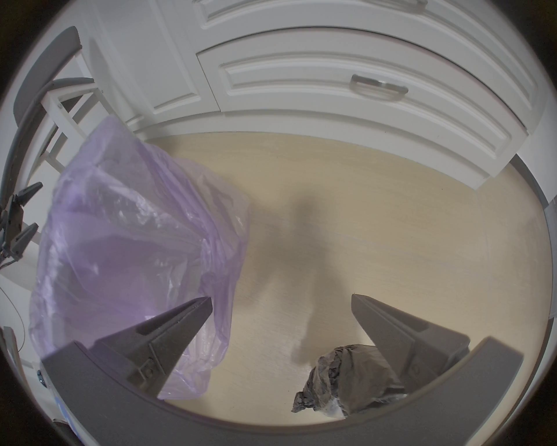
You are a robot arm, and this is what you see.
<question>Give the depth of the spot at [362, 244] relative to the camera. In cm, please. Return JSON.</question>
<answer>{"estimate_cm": 24.1}</answer>
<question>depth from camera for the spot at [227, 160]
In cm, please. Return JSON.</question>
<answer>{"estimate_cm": 38.3}</answer>
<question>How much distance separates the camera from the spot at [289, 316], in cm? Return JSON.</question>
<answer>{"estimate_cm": 21.1}</answer>
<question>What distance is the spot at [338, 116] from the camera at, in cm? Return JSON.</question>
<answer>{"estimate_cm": 28.8}</answer>
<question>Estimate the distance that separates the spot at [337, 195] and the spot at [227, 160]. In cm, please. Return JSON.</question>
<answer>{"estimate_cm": 29.8}</answer>
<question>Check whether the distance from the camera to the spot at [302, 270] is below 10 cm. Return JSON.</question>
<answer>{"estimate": false}</answer>
